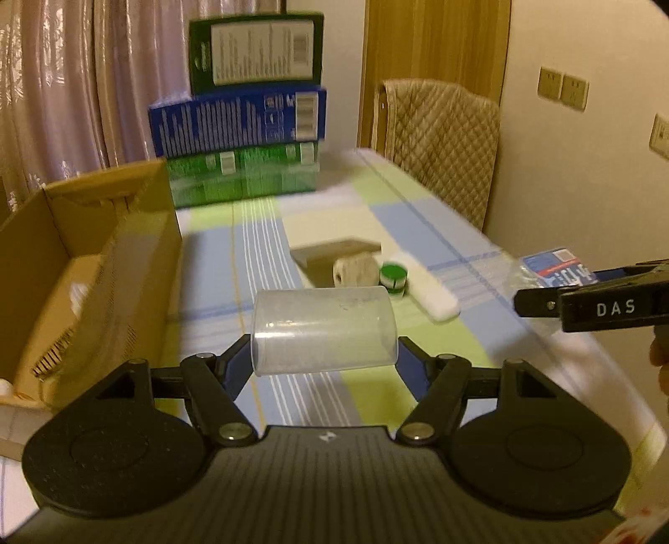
(1) Turning the picture 90 degrees clockwise into portrait, which half would hold the quilted cover at (443, 142), the bottom or top?
(a) bottom (b) top
Solution: a
(2) Which half of the photo should I crop off to keep the part of the open cardboard box at (138, 234), left or right?
(a) left (b) right
Solution: b
